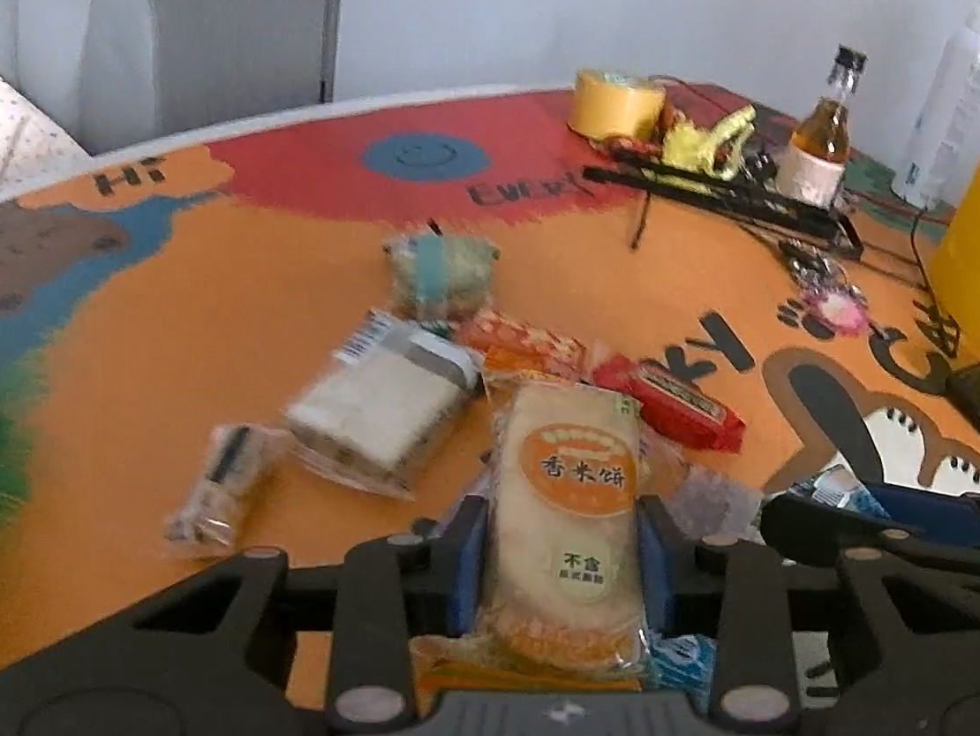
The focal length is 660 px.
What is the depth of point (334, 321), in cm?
30.3
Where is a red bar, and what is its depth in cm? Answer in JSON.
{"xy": [673, 404], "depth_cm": 27.6}
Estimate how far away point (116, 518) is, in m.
0.195
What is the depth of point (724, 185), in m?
0.492
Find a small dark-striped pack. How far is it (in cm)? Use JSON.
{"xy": [217, 484], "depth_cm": 19.5}
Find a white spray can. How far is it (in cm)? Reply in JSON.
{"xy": [946, 94], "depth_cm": 55.9}
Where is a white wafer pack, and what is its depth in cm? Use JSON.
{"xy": [375, 404], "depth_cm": 23.6}
